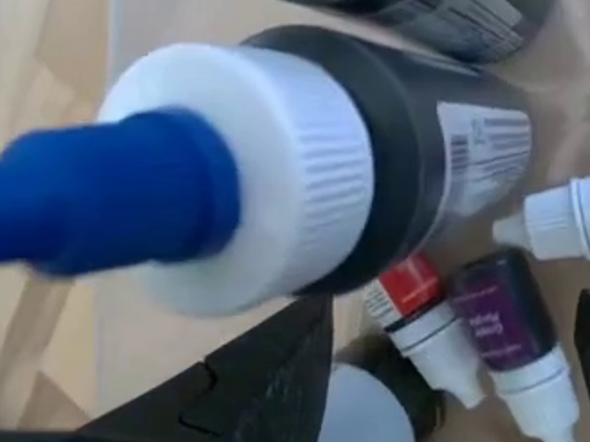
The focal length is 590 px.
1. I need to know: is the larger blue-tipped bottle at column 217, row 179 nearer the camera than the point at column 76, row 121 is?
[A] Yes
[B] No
[A] Yes
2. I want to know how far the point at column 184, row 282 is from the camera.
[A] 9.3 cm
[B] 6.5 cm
[B] 6.5 cm
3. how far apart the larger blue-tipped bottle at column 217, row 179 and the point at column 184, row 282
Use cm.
1.3 cm
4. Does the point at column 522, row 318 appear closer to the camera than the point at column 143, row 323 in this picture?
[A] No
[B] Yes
[B] Yes
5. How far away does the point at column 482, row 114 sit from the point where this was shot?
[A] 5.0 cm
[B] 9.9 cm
[B] 9.9 cm
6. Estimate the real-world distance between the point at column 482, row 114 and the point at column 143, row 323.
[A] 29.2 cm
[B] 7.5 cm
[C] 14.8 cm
[C] 14.8 cm
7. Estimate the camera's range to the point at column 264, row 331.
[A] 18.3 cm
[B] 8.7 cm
[B] 8.7 cm
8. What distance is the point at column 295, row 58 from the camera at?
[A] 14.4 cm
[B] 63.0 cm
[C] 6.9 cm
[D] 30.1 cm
[C] 6.9 cm
